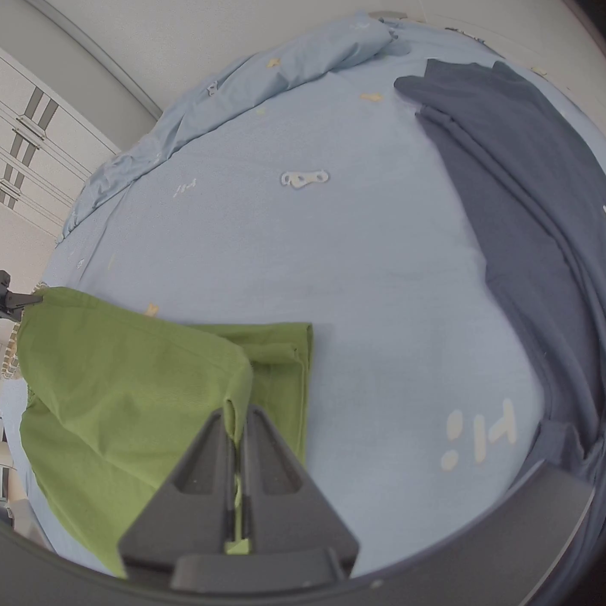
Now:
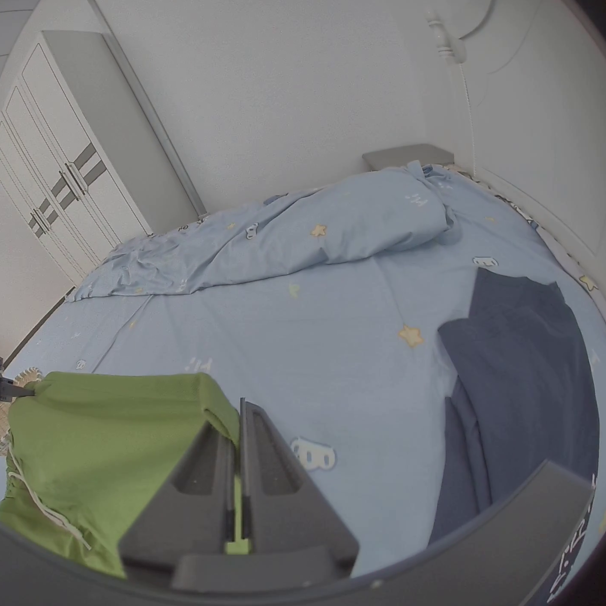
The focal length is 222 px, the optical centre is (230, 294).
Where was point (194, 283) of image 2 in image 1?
[169, 147]
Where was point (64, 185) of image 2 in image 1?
[22, 140]
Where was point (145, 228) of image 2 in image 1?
[112, 149]
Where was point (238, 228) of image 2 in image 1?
[199, 92]
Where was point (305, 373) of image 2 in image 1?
[282, 143]
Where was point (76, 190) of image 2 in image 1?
[34, 139]
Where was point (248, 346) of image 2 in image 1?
[227, 153]
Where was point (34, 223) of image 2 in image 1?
[3, 196]
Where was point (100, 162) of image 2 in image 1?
[50, 100]
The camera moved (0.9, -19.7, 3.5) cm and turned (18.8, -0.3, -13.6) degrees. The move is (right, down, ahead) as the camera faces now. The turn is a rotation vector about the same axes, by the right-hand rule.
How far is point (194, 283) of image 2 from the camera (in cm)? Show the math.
Same point in image 1: (169, 147)
Lens distortion: too large to triangulate
Depth by eye ~ 57.3 cm
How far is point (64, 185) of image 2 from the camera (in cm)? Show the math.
Same point in image 1: (22, 140)
Lens distortion: too large to triangulate
Depth by eye ~ 121.0 cm
